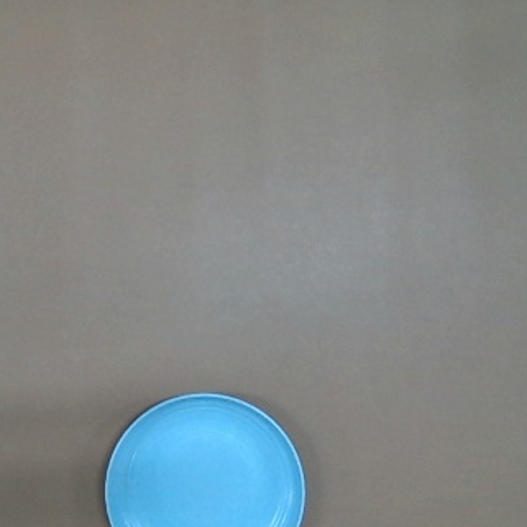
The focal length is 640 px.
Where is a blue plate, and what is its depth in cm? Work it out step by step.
Location: (206, 488)
Opposite edges: (105, 493), (304, 493)
Apparent size = 304 - 105 = 199 px
True size ≈ 19.7 cm
Depth = focal length × true size / apparent size = 640 × 19.7 / 199 = 63.4 cm
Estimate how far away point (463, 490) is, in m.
0.640
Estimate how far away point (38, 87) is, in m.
0.660
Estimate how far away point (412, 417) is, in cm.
64.3
